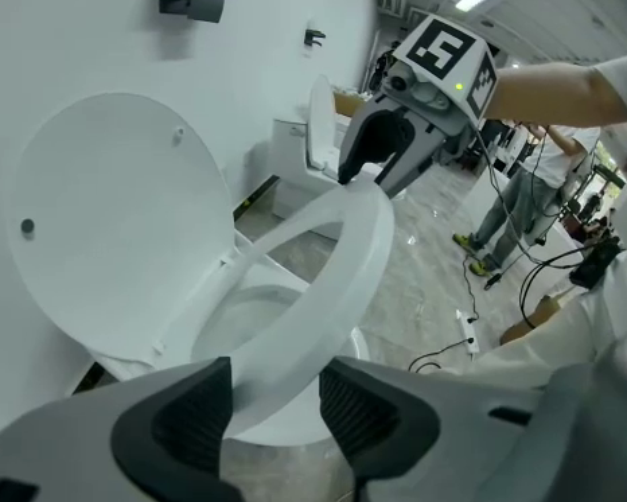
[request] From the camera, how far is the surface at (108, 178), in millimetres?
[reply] 171 millimetres
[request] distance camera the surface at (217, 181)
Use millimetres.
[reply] 362 millimetres
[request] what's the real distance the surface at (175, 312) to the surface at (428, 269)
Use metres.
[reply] 1.536 metres
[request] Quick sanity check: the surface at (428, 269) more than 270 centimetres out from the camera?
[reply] No
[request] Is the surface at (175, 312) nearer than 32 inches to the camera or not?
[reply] Yes
